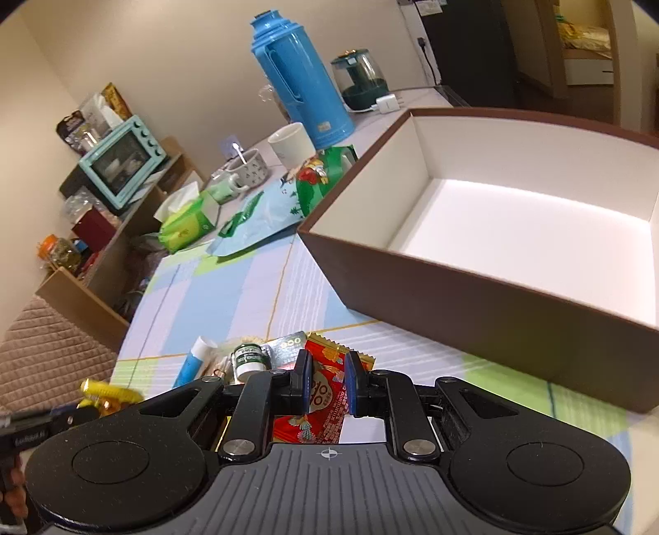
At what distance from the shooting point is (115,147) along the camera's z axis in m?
1.036

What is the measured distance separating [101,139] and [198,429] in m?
1.604

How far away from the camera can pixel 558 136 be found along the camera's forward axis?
0.242 meters

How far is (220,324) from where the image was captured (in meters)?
0.421

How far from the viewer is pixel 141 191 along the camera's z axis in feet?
3.647

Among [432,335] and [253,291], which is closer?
[432,335]

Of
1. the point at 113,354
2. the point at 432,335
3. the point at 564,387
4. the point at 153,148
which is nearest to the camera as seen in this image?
the point at 564,387

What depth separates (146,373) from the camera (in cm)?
43.0

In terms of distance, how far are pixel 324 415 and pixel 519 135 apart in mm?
356

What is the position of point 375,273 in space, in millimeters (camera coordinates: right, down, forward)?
(36, -10, 240)

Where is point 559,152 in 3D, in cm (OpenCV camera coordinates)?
(26.5, -15.3, 25.5)

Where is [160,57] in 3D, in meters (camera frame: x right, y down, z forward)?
(-0.756, -1.018, 0.935)

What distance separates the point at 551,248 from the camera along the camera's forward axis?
274mm

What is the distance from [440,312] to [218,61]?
1.354 metres

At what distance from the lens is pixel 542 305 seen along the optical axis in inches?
5.71

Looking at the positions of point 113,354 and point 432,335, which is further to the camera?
point 113,354

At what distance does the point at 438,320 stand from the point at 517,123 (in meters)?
0.249

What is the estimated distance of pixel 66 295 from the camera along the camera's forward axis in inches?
29.98

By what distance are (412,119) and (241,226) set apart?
1.089 ft

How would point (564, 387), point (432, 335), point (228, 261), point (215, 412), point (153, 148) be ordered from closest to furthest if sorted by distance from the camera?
point (215, 412), point (564, 387), point (432, 335), point (228, 261), point (153, 148)

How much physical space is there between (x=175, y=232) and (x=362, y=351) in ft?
1.711

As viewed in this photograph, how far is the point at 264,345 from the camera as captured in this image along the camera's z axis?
1.106 feet

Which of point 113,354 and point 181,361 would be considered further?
point 113,354
